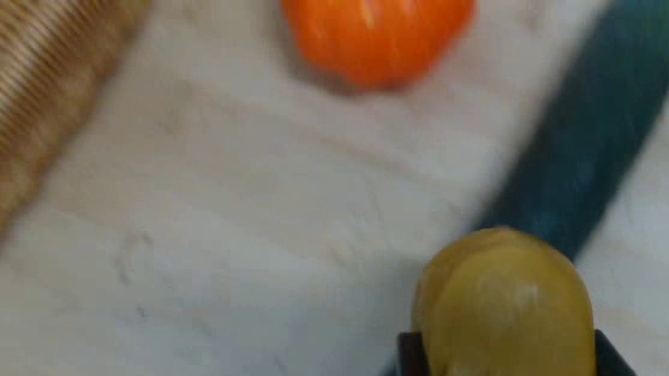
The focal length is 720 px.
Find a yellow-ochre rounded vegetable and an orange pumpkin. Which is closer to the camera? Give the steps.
Yellow-ochre rounded vegetable: at (502, 309), depth ≈ 16.7 cm
Orange pumpkin: at (372, 42), depth ≈ 27.5 cm
Depths: 16.7 < 27.5
Answer: yellow-ochre rounded vegetable
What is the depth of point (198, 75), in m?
0.31
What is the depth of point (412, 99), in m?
0.30
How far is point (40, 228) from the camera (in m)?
0.30
